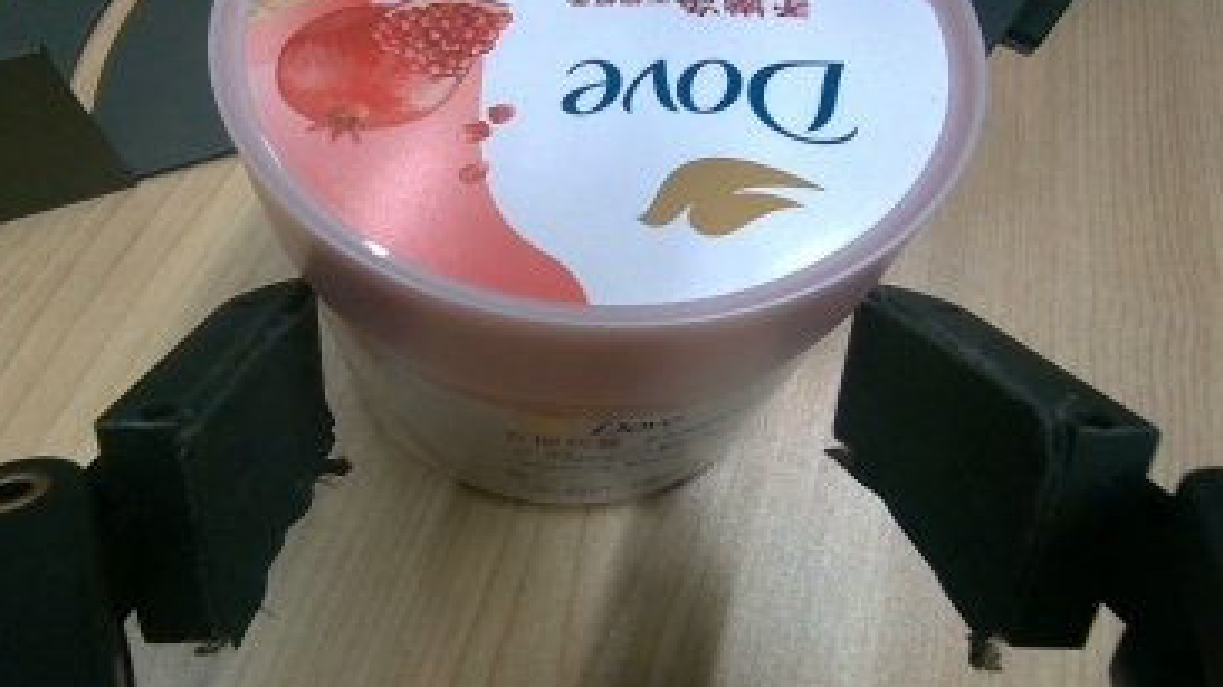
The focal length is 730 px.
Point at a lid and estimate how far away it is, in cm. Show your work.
Pixel: (638, 102)
Edge pixels: (252, 103), (980, 103)
Size in the image = 980 − 252 = 728 px
Physical size ≈ 7.7 cm
Distance = focal length × physical size ÷ size in the image = 730 × 7.7 ÷ 728 = 7.7 cm
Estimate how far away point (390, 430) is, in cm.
13.6
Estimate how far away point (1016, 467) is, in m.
0.06
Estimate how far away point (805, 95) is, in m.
0.08
